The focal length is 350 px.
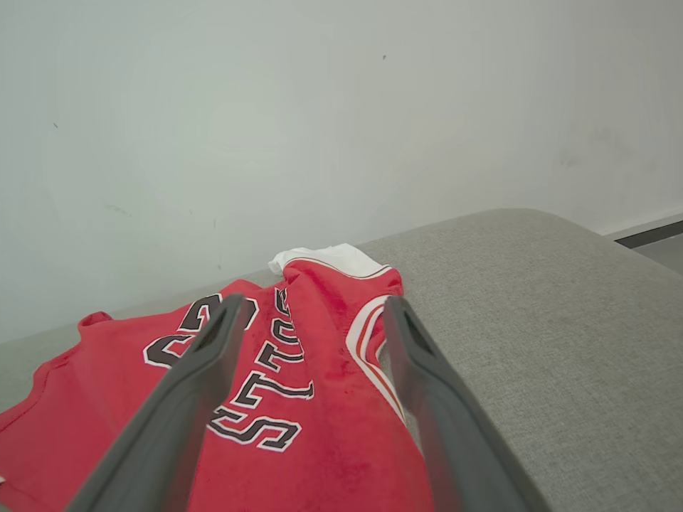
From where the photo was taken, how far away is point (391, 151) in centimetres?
64.4

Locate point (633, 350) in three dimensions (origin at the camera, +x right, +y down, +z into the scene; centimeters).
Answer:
(19.2, 6.2, 23.9)

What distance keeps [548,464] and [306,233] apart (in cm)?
56.2

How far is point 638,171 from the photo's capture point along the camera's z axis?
747mm

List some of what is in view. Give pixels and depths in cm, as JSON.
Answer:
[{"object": "garment", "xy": [264, 384], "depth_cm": 25.7}]

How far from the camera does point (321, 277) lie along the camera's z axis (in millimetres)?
310

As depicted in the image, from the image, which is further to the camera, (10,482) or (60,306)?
(60,306)

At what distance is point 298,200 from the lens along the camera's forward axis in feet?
2.165

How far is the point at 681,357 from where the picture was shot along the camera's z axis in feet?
0.741

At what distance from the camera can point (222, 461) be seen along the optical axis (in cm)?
21.6

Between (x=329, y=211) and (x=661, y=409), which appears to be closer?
(x=661, y=409)

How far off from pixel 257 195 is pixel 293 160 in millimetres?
94

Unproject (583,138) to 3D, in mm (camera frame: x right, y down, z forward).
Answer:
(458, -223, 684)

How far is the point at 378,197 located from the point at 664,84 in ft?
1.842

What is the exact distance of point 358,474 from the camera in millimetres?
181

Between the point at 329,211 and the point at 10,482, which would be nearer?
the point at 10,482

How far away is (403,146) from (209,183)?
35.5 cm

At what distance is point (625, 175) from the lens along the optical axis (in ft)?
2.444
